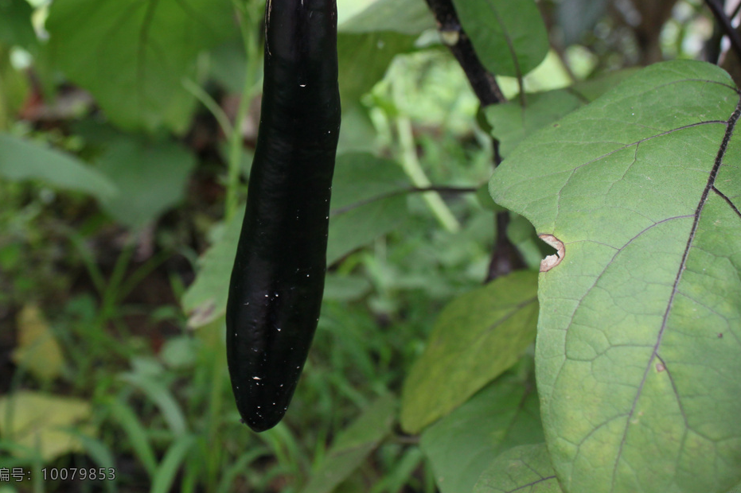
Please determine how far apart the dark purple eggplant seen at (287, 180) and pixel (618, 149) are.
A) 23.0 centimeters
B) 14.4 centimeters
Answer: B
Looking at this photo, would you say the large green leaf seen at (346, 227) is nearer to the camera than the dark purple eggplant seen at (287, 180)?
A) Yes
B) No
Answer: B
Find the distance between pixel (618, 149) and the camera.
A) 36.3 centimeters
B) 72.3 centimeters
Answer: A
